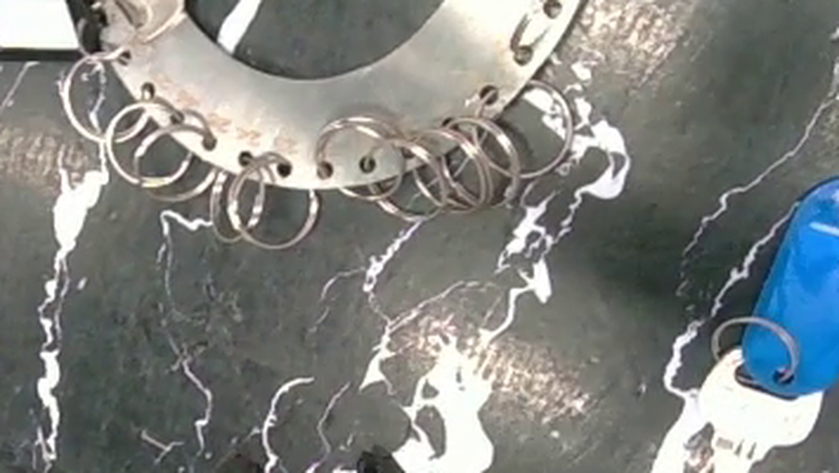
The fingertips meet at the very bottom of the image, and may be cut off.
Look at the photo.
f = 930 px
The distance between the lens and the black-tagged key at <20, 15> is 0.255m.
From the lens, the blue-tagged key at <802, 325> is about 0.198m away.
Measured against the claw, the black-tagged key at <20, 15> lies left.
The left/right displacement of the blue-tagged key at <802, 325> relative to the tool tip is 0.105m to the right.
